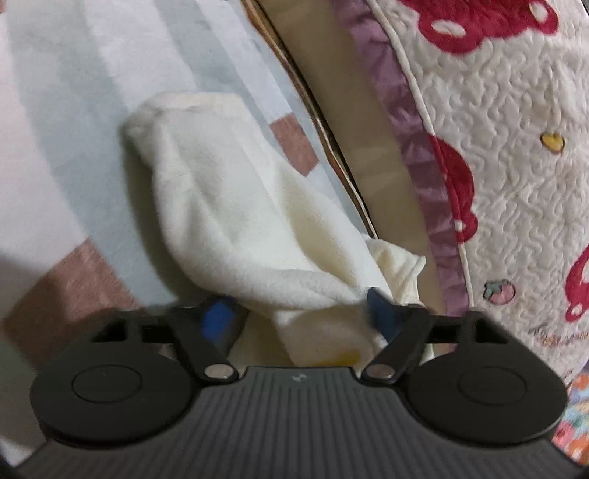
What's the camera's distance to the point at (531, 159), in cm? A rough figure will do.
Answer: 29 cm
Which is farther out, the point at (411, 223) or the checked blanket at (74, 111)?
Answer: the point at (411, 223)
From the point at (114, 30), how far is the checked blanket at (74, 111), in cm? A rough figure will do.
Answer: 8 cm
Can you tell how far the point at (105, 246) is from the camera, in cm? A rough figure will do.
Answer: 11 cm
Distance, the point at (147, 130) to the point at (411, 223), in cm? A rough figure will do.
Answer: 39 cm
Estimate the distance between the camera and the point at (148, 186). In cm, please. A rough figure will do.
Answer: 13 cm
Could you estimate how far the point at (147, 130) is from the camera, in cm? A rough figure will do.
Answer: 11 cm
